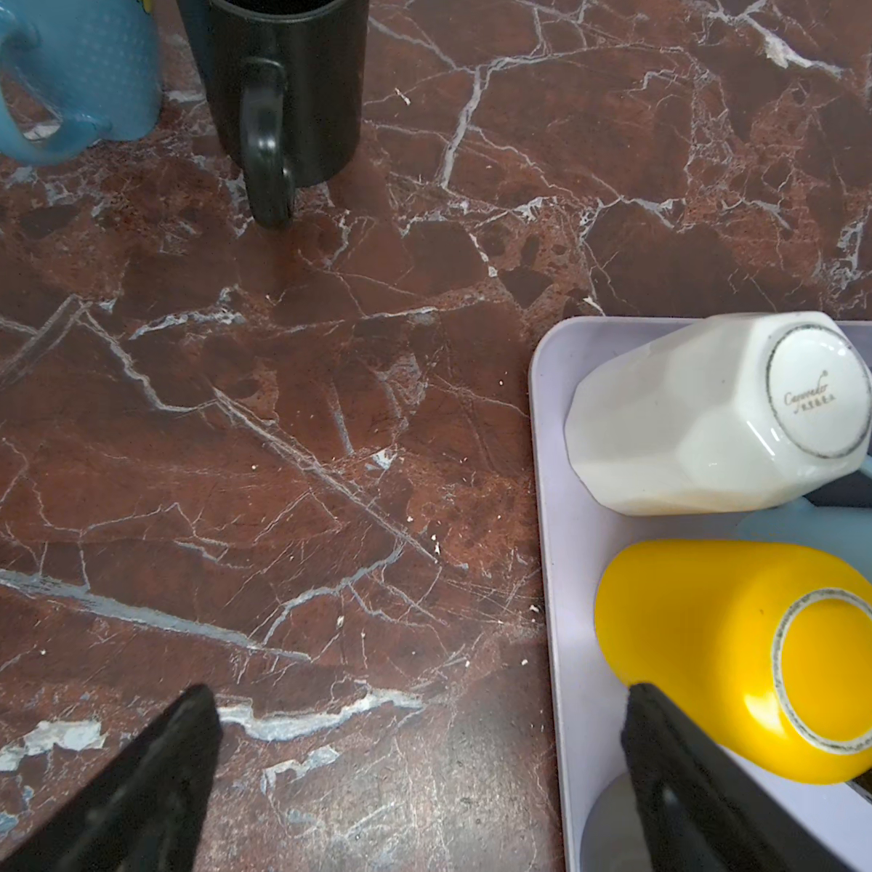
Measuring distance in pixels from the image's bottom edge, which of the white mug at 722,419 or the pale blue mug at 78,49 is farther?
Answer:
the pale blue mug
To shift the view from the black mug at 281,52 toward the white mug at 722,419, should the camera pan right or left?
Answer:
right
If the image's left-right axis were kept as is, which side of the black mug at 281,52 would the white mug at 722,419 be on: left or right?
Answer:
right
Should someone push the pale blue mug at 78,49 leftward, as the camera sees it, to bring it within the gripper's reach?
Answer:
no
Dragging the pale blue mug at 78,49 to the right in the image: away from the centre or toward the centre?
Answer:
toward the centre
